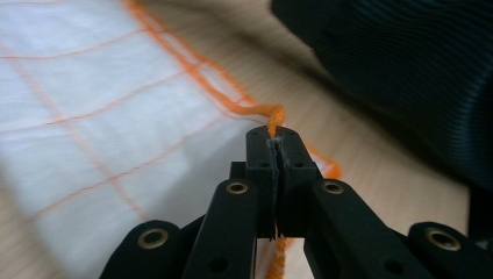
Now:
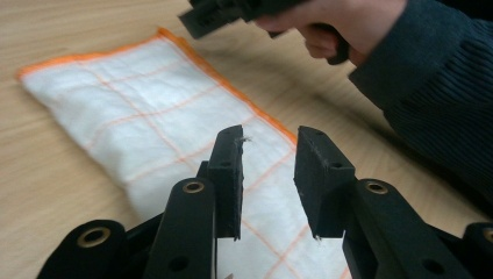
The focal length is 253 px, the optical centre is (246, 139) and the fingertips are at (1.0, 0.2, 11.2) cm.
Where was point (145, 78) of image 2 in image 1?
[37, 9]
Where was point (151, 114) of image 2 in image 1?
[32, 58]
